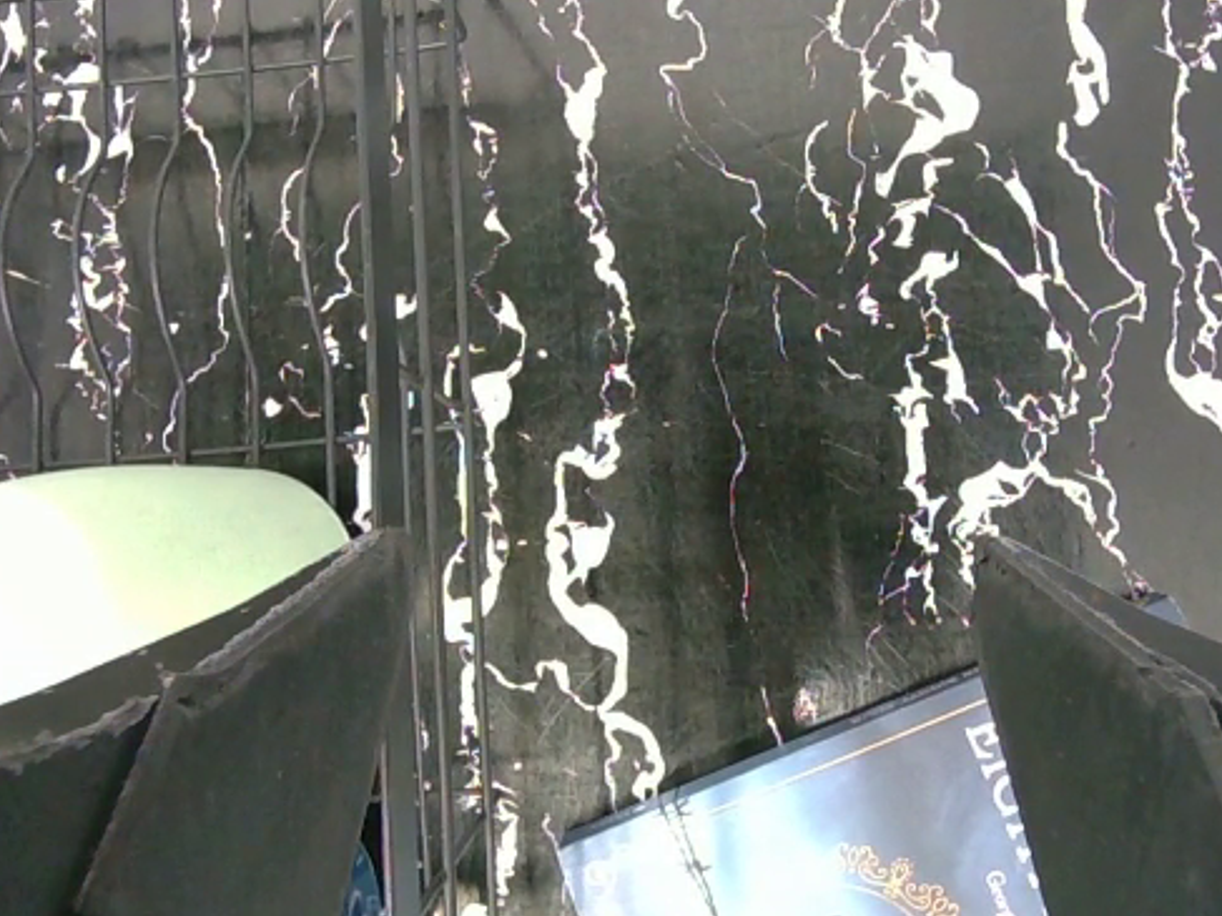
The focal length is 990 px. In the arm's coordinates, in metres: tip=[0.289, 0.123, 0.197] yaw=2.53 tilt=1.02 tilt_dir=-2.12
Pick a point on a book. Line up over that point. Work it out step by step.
Book: at (836, 902)
Spot straight below the gripper: (741, 572)
Gap right in the image ≈ 0.029 m
Gap up in the image ≈ -0.101 m
Image right, in the arm's axes = (cos(yaw), sin(yaw)) = (cos(2.53), sin(2.53)) = (-0.819, 0.574)
Image up, in the arm's axes = (-sin(yaw), cos(yaw)) = (-0.574, -0.819)
Move = gap right × image right + gap up × image up = 0.029 × (-0.819, 0.574) + (-0.101) × (-0.574, -0.819) = (0.034, 0.099) m
Target = tip + move = (0.289, 0.123) + (0.034, 0.099) = (0.323, 0.222) m
Length of the move = √(0.034² + 0.099²) = 0.105 m
Lined up to begin with (within 0.02 m)? 0.105 ≥ 0.02, so no
